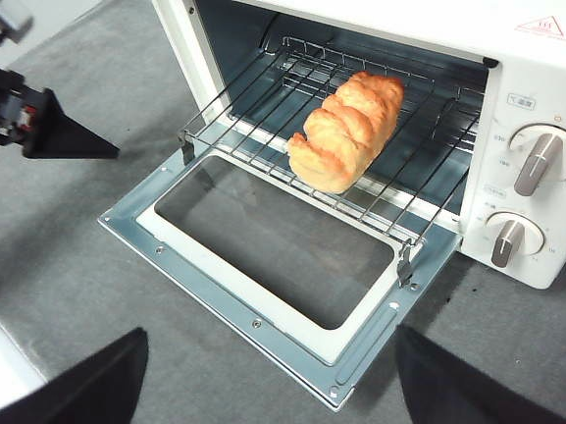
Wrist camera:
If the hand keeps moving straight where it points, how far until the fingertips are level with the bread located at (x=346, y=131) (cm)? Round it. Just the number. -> 23
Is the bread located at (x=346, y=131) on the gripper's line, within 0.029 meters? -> No.
